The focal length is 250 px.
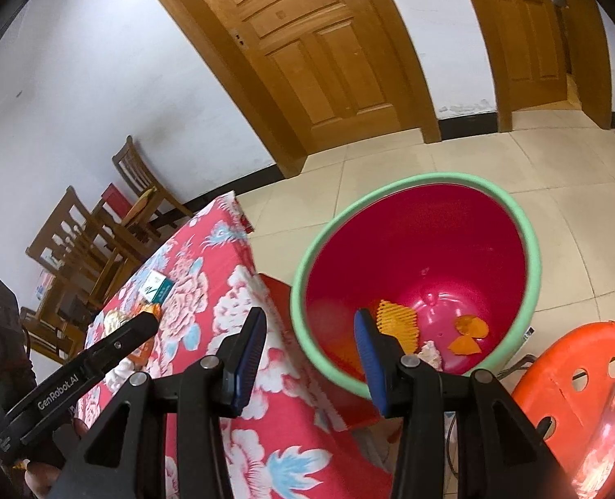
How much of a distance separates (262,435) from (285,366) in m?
0.065

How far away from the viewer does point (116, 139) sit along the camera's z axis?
4.874ft

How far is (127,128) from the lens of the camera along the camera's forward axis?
4.579 feet

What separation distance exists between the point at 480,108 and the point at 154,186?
88.76 inches

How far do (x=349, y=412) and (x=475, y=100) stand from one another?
136.3cm

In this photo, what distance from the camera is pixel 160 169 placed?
1709mm

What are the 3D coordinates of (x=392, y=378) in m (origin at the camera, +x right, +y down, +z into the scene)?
(0.028, 0.042, 0.071)

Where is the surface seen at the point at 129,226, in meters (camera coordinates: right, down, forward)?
(-1.281, -0.168, 1.481)

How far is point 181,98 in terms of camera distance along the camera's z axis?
120.6cm

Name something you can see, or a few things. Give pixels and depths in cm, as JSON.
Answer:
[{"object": "green-rimmed red plastic bin", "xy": [416, 265], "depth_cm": 38.4}]

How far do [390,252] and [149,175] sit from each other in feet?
6.242

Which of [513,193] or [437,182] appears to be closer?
[437,182]

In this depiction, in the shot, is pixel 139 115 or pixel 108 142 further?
pixel 108 142

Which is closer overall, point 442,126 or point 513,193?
point 513,193

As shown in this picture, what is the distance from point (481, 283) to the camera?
0.323 m

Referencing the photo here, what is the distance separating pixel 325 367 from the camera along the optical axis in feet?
0.644

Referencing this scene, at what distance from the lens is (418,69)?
84.3 cm

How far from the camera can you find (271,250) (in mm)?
1227
